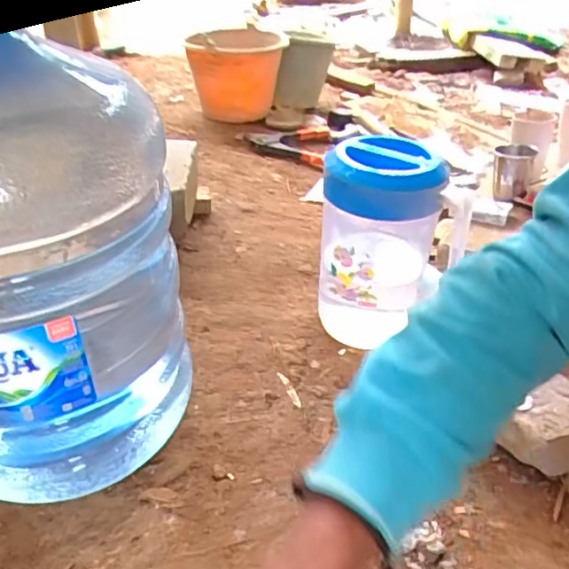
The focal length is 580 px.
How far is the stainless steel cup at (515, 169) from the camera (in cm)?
98.3
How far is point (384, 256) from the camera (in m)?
0.727
